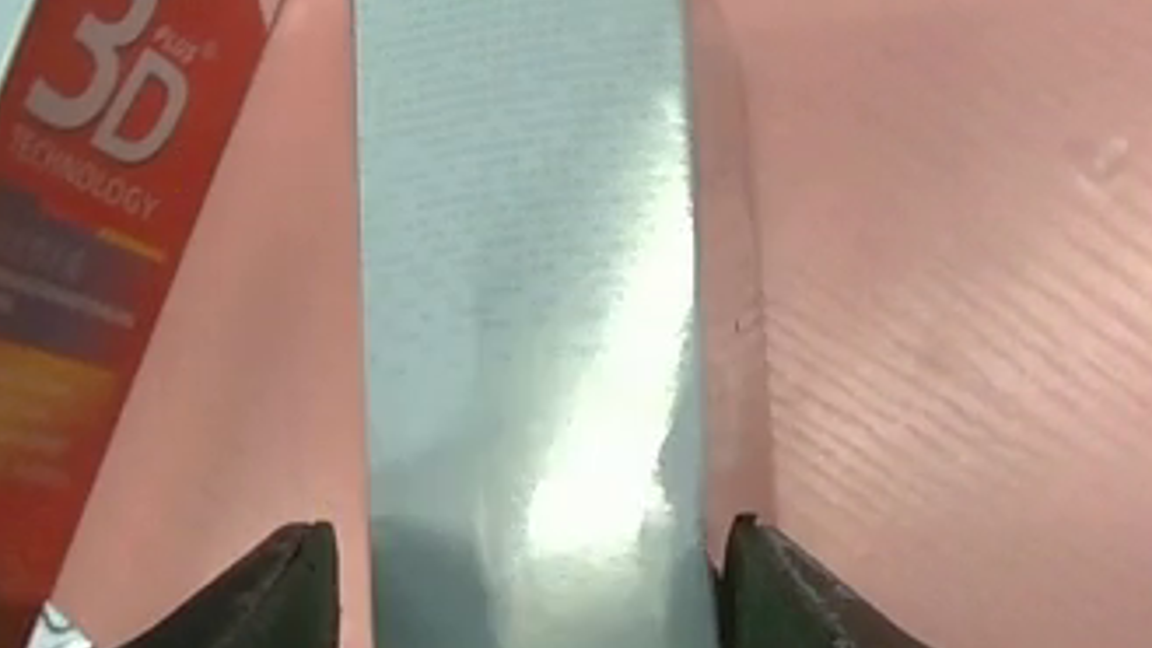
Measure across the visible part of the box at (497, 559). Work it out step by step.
True size ≈ 3.5 cm
Opposite edges: (373, 567), (702, 546)
Size in the image = √((702 - 373)² + (567 - 546)²) = 330 px
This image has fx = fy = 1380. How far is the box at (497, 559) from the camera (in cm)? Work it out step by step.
Distance = focal length · true size / size in the image = 1380 · 3.5 / 330 = 14.6 cm
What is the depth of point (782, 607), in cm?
11.7
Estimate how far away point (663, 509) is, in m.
0.14
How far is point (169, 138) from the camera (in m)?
0.21
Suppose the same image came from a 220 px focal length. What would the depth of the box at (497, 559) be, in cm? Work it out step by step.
Distance = focal length · true size / size in the image = 220 · 3.5 / 330 = 2.3 cm
